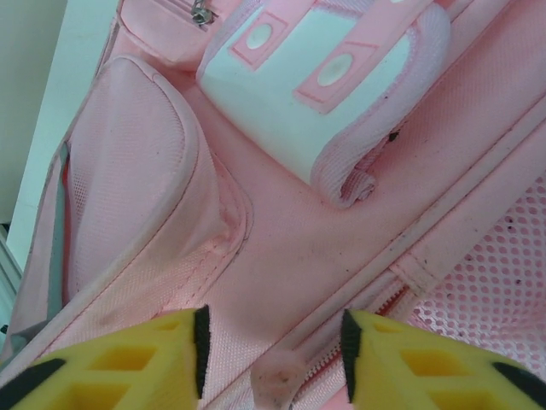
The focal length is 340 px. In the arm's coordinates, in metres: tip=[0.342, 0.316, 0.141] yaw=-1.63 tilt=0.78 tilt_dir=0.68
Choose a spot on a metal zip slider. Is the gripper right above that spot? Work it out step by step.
Metal zip slider: at (201, 16)
Spot straight below the gripper: (299, 315)
Gap right in the picture ≈ -0.082 m
Gap up in the picture ≈ 0.147 m
Picture right, in the arm's axes = (cos(yaw), sin(yaw)) = (cos(-1.63), sin(-1.63)) = (-0.059, -0.998)
Picture up, in the arm's axes = (-sin(yaw), cos(yaw)) = (0.998, -0.059)
Move = gap right × picture right + gap up × picture up = -0.082 × (-0.059, -0.998) + 0.147 × (0.998, -0.059) = (0.152, 0.073) m
Target = tip + move = (0.342, 0.316) + (0.152, 0.073) = (0.494, 0.389) m
Distance to move = √(0.152² + 0.073²) = 0.169 m
Lined up (within 0.02 m)? 0.169 ≥ 0.02, so no
